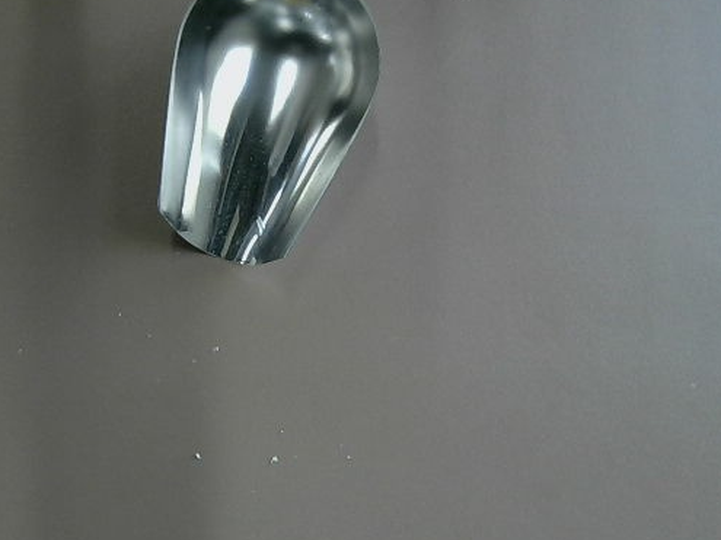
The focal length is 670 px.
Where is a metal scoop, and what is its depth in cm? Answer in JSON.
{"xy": [262, 128], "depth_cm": 33.0}
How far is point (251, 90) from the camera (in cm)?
32.9
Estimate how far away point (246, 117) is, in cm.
33.0
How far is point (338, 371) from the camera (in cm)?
34.8
